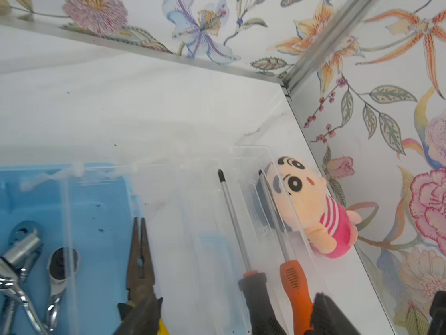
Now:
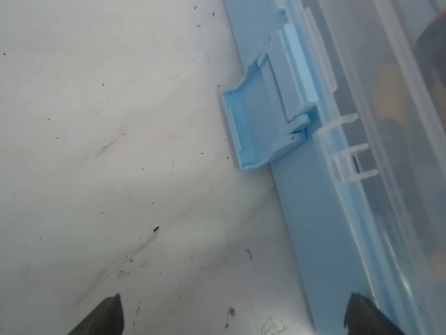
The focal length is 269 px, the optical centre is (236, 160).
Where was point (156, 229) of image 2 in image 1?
out of view
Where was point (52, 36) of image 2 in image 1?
out of view
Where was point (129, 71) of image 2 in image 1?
out of view
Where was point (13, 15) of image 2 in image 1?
out of view
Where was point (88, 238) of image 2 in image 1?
out of view
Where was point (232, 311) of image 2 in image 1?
out of view
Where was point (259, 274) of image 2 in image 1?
out of view
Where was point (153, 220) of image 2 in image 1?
out of view
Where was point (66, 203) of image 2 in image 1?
out of view
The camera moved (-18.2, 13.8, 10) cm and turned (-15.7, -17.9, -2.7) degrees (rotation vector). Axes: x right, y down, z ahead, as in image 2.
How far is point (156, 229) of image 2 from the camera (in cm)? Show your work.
Same point in image 1: out of view, so can't triangulate
Estimated depth ≈ 14.1 cm
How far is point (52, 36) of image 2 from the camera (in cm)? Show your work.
Same point in image 1: out of view, so can't triangulate
Estimated depth ≈ 15.3 cm
